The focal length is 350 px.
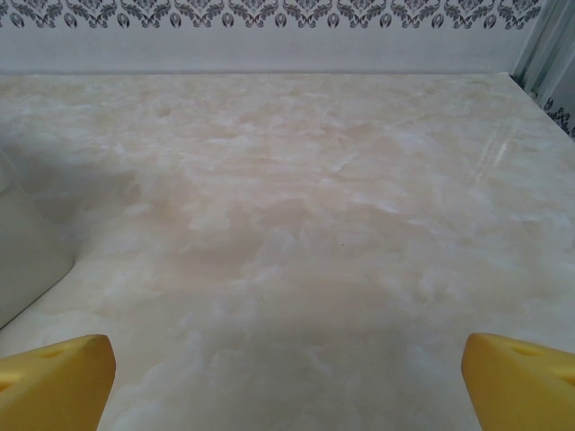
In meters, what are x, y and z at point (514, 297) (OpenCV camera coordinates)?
(0.129, 0.045, 0.200)

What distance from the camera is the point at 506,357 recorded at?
0.254 ft

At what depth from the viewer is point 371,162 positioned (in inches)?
11.23

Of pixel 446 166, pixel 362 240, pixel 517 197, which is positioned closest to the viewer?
pixel 362 240

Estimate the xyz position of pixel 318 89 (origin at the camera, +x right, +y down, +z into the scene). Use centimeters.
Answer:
(3.2, -13.7, 37.0)

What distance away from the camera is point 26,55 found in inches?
16.52

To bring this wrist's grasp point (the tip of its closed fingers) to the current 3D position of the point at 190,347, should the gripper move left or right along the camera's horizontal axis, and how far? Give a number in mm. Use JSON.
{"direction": "left", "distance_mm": 50}

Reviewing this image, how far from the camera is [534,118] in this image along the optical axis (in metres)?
0.333

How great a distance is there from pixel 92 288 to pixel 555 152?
36.7 centimetres

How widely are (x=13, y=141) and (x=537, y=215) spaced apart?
0.423m

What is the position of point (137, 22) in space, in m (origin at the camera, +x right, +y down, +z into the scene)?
(-0.171, -0.224, 0.399)

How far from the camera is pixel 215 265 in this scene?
21.5 cm

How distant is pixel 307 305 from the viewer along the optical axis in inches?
7.72

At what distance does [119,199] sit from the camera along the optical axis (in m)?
0.254

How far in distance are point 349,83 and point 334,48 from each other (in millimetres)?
71

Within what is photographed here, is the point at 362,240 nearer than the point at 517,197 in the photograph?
Yes

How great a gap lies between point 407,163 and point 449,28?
0.233 meters

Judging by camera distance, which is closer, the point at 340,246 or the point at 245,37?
the point at 340,246

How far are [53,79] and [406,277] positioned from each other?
1.366 ft

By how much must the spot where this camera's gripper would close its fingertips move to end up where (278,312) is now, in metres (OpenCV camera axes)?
(-0.006, 0.016, 0.100)

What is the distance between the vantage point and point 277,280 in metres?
0.208

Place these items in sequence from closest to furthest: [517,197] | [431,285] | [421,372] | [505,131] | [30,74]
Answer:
[421,372] < [431,285] < [517,197] < [505,131] < [30,74]

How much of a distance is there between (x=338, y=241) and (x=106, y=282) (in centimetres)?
14.2

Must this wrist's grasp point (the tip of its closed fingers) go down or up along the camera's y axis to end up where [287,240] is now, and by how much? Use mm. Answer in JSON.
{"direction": "up", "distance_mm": 22}

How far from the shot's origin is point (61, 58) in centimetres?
42.1

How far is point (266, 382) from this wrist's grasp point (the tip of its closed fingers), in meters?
0.086

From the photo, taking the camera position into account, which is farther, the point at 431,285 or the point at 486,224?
the point at 486,224
